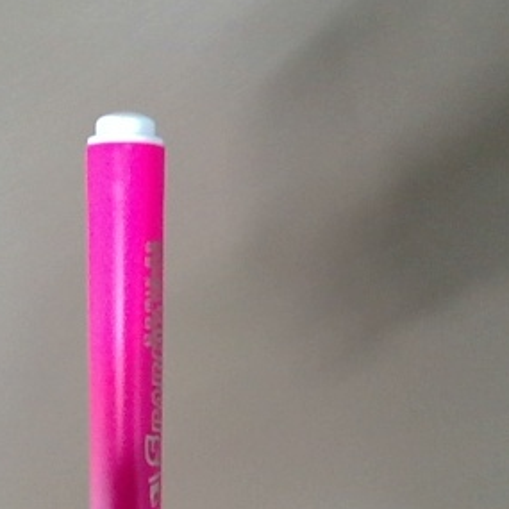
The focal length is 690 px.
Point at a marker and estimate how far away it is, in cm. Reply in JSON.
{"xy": [124, 149], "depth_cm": 12.5}
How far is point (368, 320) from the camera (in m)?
0.269
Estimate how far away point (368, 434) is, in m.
0.302
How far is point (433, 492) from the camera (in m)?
0.310
